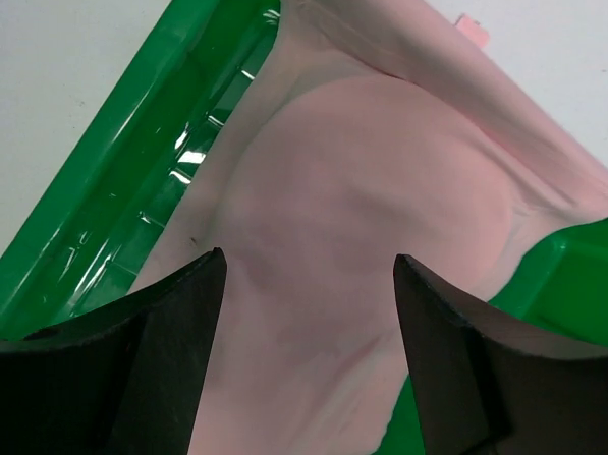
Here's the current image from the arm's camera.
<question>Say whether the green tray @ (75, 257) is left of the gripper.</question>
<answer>Yes</answer>
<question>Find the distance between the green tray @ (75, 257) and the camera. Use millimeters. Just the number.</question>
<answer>165</answer>
